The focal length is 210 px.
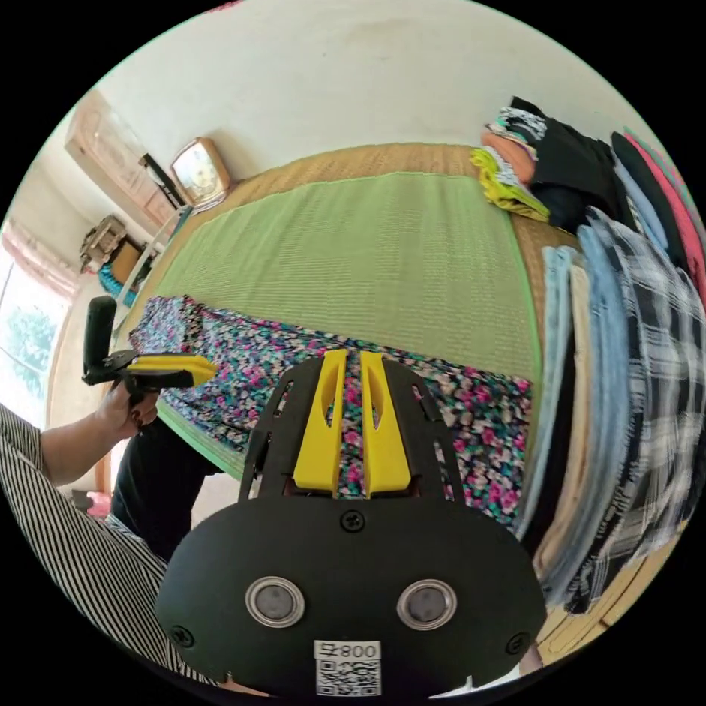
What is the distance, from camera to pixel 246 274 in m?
0.443

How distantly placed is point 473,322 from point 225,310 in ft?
1.587

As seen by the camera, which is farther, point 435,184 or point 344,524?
point 435,184

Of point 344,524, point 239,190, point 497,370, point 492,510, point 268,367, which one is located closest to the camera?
point 344,524

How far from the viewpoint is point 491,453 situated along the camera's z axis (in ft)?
0.633

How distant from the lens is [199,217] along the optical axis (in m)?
0.789

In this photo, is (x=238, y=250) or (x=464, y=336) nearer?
(x=464, y=336)

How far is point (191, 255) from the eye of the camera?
0.618 meters

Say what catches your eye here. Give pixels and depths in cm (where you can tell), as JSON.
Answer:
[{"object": "green mat", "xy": [366, 248], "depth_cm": 36.5}, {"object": "pale wall", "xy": [351, 76]}]

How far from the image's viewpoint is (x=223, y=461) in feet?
0.940

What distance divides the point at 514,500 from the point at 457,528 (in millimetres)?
227

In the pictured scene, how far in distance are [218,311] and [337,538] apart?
510 millimetres

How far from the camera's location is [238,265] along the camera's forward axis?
468 millimetres

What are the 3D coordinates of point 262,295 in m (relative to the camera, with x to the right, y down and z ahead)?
(-0.186, -0.119, 0.399)

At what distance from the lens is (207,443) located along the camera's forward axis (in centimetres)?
30.8

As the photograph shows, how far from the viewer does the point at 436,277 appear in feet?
1.002

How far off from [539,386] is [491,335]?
98 millimetres

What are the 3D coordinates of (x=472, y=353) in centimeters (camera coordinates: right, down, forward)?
(15.8, -0.1, 25.2)
